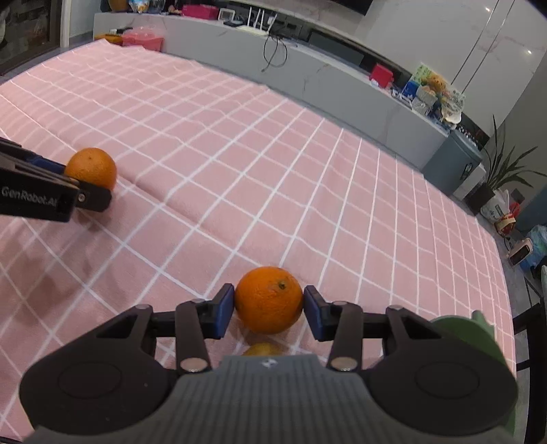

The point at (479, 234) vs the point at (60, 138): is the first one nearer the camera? Nope
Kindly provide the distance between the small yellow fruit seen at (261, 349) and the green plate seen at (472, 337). Approximately 15.8cm
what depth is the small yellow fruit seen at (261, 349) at Approximately 14.6cm
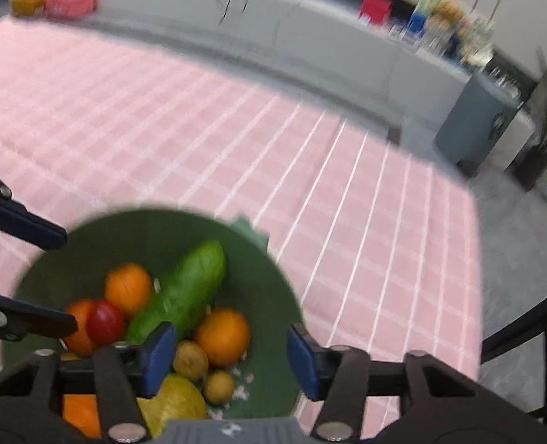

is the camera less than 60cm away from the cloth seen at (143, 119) Yep
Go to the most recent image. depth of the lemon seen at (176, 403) Approximately 18.3cm
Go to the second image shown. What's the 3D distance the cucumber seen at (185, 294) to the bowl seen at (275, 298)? Approximately 6.2cm
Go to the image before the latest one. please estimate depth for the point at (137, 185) Approximately 21.4cm
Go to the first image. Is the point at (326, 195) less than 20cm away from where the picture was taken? Nope
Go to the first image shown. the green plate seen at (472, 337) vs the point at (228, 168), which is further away The point at (228, 168)
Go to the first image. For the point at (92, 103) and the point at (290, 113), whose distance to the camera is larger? The point at (290, 113)
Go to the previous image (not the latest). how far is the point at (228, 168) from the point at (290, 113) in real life Approximately 19.5cm
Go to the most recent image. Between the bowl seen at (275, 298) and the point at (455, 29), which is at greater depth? The point at (455, 29)
